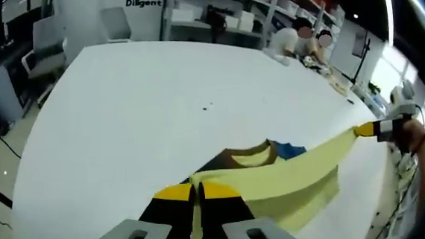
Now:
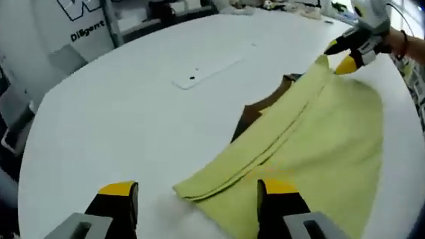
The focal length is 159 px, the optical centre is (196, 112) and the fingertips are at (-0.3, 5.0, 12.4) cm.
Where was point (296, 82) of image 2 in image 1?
[272, 148]
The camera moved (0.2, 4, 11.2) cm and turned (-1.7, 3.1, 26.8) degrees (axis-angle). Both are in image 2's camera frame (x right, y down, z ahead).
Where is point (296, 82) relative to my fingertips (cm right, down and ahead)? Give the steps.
Match in image 1: (272, 148)
Lens distortion: too large to triangulate
Depth by eye ~ 23.2 cm
Right of the camera ~ 17.2 cm
Down from the camera ~ -5.3 cm
From the fingertips = (right, down, depth) - fingertips = (17.2, -5.3, 23.2) - (-0.3, 5.0, 12.4) = (17.5, -10.3, 10.8) cm
Would closing now pinch that exact spot? no
